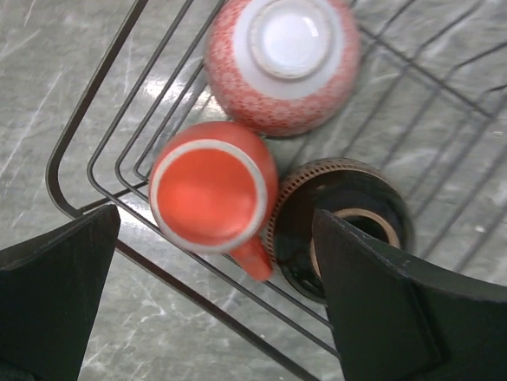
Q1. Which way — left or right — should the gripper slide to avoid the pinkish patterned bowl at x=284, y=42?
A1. Left.

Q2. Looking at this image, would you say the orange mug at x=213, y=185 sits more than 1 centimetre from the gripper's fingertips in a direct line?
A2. Yes.

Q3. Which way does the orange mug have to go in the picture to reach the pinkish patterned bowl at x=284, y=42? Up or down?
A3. Up.

